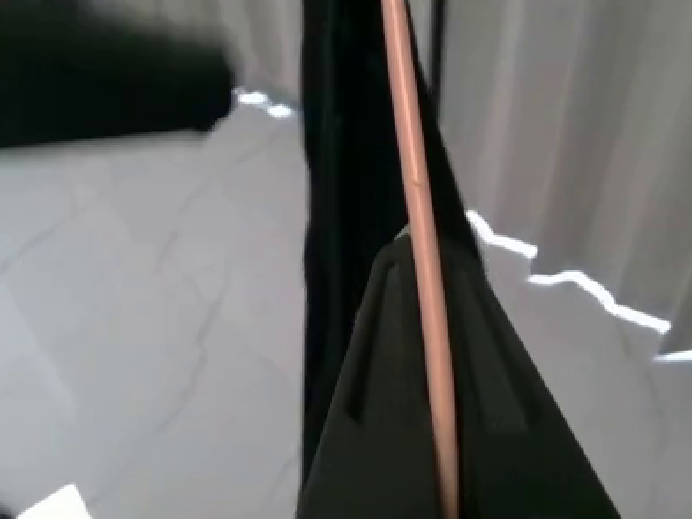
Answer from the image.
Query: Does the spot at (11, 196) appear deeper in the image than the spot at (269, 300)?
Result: yes
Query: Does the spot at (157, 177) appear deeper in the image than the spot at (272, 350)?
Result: yes
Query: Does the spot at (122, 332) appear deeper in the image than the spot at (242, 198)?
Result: no
